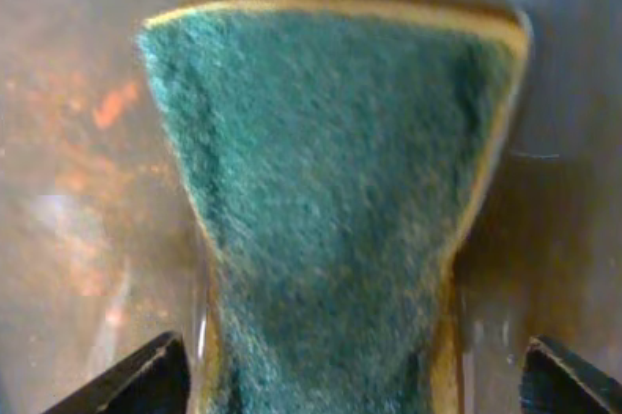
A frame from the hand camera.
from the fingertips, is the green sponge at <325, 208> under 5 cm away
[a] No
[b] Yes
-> b
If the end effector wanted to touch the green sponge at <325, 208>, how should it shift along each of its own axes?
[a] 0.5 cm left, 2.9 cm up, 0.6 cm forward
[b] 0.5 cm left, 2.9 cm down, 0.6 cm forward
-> a
